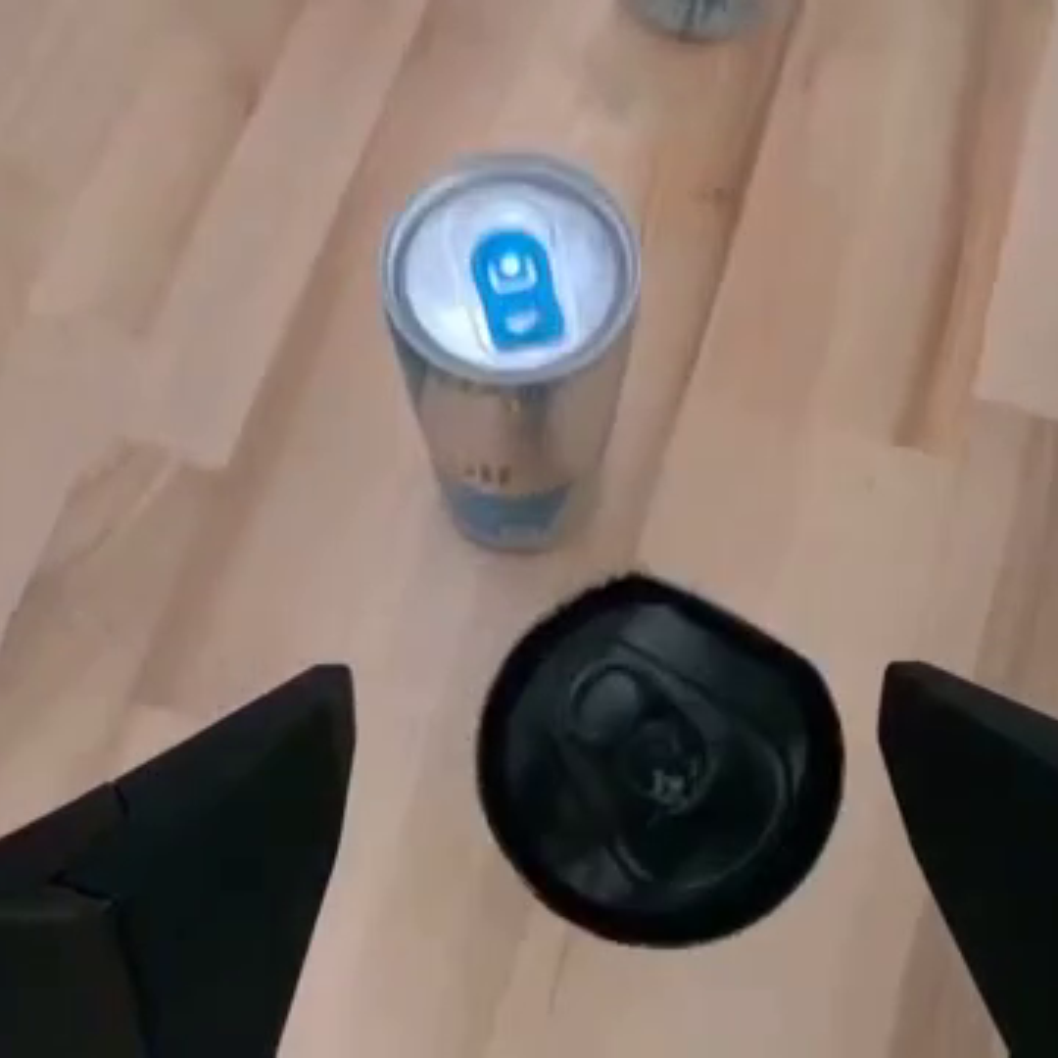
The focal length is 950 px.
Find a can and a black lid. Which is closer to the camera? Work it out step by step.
Can: at (509, 248), depth ≈ 18.8 cm
Black lid: at (659, 724), depth ≈ 14.2 cm
Depths: 14.2 < 18.8
Answer: black lid
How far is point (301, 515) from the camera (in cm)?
31.3
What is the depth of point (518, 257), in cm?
18.8
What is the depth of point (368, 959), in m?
0.278
